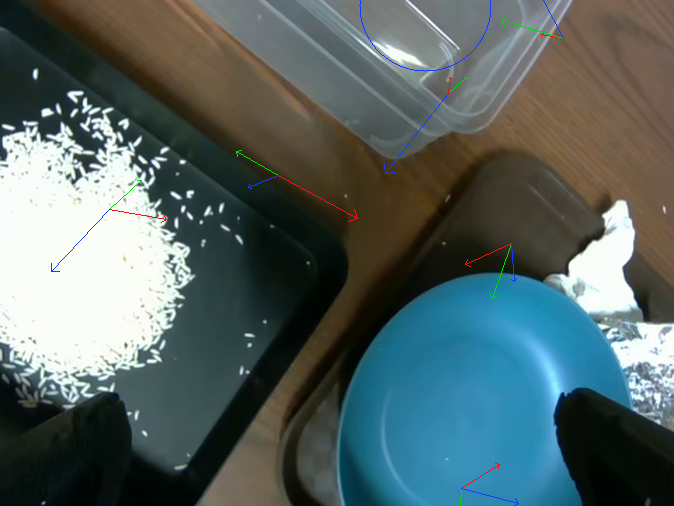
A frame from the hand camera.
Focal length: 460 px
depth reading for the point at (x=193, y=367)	27 cm
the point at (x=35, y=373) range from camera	25 cm
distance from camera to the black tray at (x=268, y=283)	29 cm
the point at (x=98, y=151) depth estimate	27 cm
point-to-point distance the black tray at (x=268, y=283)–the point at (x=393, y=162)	12 cm
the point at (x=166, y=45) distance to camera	29 cm
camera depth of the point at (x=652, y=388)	31 cm
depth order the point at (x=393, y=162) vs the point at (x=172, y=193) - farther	the point at (x=393, y=162)
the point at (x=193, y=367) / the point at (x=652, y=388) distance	31 cm
